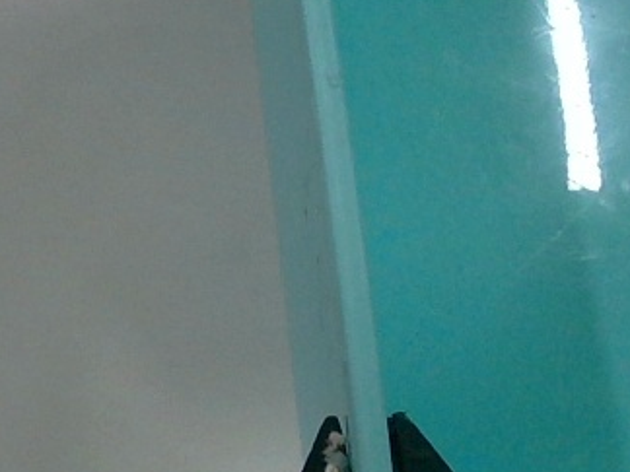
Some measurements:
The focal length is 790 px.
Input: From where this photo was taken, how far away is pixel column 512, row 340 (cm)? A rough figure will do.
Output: The distance between the lens and pixel column 512, row 340 is 19 cm.
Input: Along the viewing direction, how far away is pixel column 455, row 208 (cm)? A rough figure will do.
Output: The distance from the camera to pixel column 455, row 208 is 20 cm.
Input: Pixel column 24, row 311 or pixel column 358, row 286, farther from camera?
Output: Comparing how far pixel column 24, row 311 and pixel column 358, row 286 are from the camera, the farther is pixel column 24, row 311.
